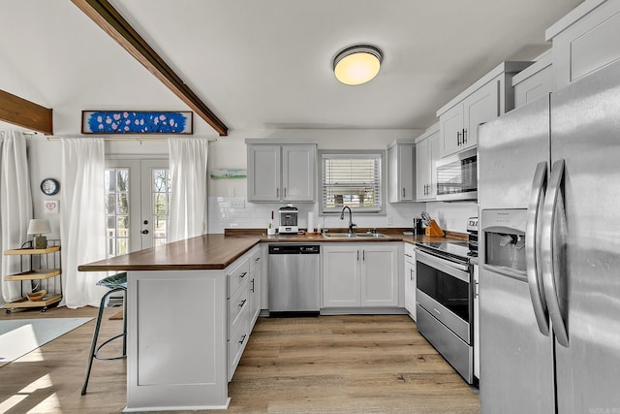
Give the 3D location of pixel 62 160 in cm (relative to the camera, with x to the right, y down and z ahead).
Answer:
(-325, -61, 384)

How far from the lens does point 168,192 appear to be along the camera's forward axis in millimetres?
4039

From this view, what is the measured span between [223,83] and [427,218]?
2911 millimetres

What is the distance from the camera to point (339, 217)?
13.5ft

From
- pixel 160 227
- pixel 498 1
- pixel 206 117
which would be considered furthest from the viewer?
pixel 160 227

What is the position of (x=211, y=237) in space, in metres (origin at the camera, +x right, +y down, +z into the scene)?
(-1.24, 0.38, 3.70)

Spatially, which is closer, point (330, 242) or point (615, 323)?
point (615, 323)

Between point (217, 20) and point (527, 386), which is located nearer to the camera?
point (527, 386)

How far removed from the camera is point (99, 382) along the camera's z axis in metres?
2.15

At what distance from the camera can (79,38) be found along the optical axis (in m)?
2.94

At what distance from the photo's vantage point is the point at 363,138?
4.12m

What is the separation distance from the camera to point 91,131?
155 inches

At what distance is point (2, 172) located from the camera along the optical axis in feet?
12.4

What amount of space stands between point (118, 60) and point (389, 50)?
2896 millimetres

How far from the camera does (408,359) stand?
241cm

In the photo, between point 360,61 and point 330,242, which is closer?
point 360,61

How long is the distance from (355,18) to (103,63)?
2.89m

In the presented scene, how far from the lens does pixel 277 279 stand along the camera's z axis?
3408mm

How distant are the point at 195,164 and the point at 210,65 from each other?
65.1 inches

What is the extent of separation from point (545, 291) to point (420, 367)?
1548 mm

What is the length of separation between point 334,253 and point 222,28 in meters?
2.43

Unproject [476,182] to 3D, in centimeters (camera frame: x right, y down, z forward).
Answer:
(124, -18, 219)

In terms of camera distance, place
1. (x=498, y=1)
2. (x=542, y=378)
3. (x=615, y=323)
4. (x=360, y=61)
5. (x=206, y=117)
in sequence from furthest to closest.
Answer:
(x=206, y=117) → (x=360, y=61) → (x=498, y=1) → (x=542, y=378) → (x=615, y=323)
